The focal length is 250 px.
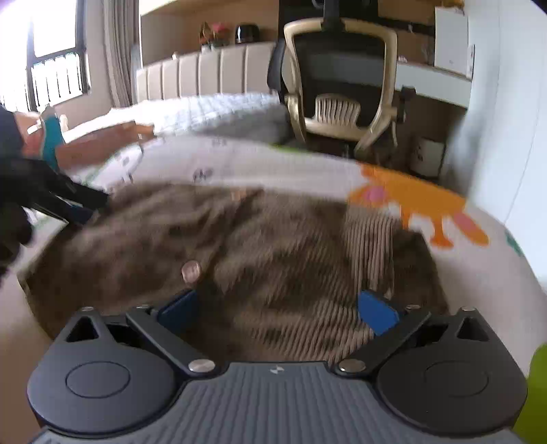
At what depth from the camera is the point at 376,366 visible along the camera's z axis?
0.056 metres

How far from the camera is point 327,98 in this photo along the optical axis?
3.121 ft

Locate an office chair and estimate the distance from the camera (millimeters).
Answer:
[342,85], 912 millimeters

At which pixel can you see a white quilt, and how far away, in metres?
(219,113), 0.855 metres

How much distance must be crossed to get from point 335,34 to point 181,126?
0.653 meters

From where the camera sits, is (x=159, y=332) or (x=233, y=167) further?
(x=233, y=167)

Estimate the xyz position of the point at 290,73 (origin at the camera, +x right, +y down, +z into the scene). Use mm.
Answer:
(52, -693, 964)

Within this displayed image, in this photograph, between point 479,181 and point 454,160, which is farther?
point 454,160

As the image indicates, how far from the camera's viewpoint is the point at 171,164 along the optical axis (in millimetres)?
390

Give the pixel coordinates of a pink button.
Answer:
(190, 270)

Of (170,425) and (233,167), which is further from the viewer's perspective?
(233,167)

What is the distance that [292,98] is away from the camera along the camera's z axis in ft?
3.366

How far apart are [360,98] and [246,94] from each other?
0.640 m

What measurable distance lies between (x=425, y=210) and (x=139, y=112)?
1.436 meters

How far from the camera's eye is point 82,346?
5.3 cm

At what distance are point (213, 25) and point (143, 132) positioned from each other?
5.033ft

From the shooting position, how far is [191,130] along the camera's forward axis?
668mm

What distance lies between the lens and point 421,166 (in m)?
1.527

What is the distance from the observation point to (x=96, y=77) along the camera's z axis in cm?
176.6

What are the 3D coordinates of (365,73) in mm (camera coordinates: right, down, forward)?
(343, -621, 821)
